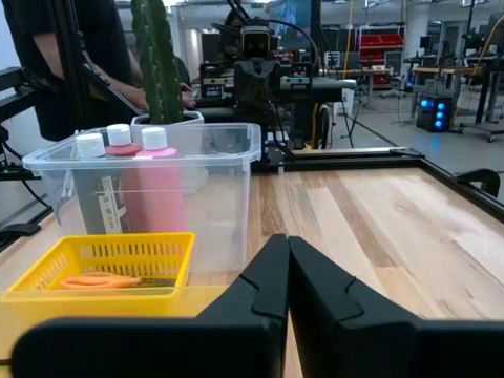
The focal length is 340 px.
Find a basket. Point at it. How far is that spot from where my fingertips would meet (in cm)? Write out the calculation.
Where the fingertips would meet: at (288, 249), depth ~ 10.9 cm
Basket: at (148, 256), depth ~ 38.7 cm
Ahead = object depth - fingertip depth = 38.7 - 10.9 = 27.8 cm
Right of the fingertips ~ -13.2 cm
Down from the fingertips ~ 5.6 cm
Straight-line distance = sqrt(ahead**2 + right**2 + down**2) = sqrt(27.8**2 + (-13.2)**2 + 5.6**2) = 31.3 cm
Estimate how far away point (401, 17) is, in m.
4.37
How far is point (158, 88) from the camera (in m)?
0.59
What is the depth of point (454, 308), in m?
0.34
